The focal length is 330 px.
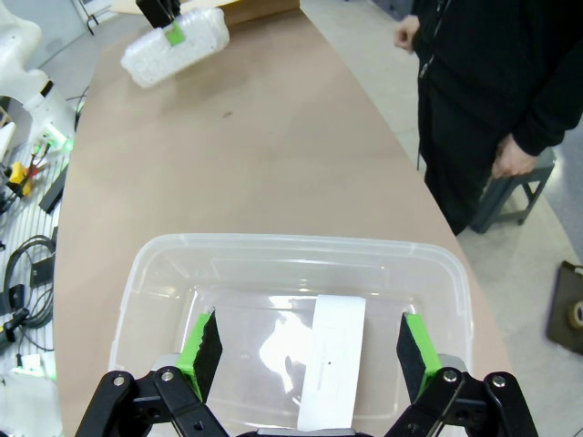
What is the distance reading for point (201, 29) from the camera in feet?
1.414

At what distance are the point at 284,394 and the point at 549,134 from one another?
1.877ft

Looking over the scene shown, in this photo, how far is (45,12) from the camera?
2616mm

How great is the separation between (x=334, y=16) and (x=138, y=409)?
285.5 centimetres

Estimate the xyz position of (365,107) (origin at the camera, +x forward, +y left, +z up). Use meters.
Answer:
(0.515, -0.122, 0.195)

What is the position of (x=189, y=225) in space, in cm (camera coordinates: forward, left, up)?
(45.4, 14.4, 0.1)

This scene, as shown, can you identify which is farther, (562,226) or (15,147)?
(562,226)

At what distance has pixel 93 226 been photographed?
18.98 inches

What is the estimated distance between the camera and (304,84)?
56.5 centimetres

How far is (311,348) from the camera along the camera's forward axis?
285mm

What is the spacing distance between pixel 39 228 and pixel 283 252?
758mm

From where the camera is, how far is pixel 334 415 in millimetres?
254

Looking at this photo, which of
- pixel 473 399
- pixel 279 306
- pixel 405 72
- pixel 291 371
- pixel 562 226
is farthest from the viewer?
pixel 405 72

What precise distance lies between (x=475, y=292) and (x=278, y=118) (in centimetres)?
39.6

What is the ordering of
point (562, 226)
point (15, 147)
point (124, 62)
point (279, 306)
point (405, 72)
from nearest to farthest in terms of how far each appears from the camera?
point (279, 306), point (124, 62), point (15, 147), point (562, 226), point (405, 72)

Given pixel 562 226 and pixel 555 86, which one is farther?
pixel 562 226

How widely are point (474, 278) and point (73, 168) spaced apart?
2.363 feet

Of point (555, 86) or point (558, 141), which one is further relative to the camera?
point (558, 141)

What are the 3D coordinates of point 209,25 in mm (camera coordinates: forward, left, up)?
(430, 126, 306)

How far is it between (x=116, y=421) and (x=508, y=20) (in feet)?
1.950

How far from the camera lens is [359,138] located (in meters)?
0.486

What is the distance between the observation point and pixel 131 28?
2949 mm

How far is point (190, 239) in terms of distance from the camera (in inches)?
12.86
